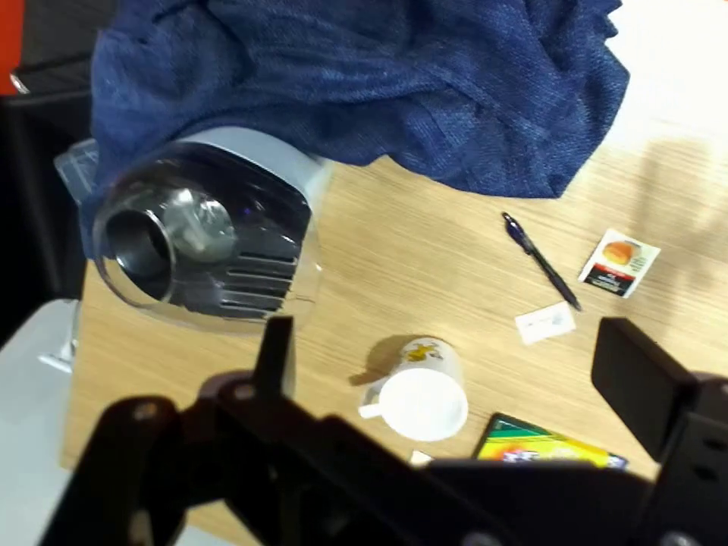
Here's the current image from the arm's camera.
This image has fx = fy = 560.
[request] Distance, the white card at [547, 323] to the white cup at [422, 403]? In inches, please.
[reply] That's roughly 6.7 inches.
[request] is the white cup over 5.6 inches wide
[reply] no
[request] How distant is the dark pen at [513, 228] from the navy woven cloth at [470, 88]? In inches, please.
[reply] Around 6.7 inches.
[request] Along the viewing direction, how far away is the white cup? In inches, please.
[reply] Approximately 24.7 inches.
